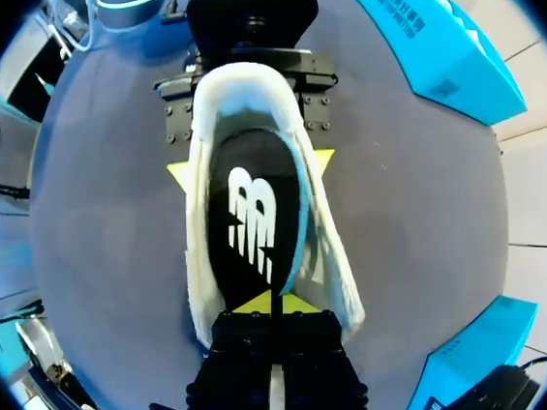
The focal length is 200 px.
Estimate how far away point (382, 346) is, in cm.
19.4
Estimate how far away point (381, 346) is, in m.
0.194
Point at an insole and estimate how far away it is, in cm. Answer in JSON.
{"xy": [252, 216], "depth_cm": 10.0}
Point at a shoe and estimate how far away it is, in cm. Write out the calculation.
Position in the image: (262, 234)
Opposite edges: (186, 208), (325, 199)
Span in the image = sqrt((325 - 186)^2 + (208 - 199)^2) = 139 px
Physical span ≈ 6.9 cm
Depth = focal length * physical span / span in the image = 200 * 6.9 / 139 = 9.9 cm
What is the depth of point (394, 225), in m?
0.197
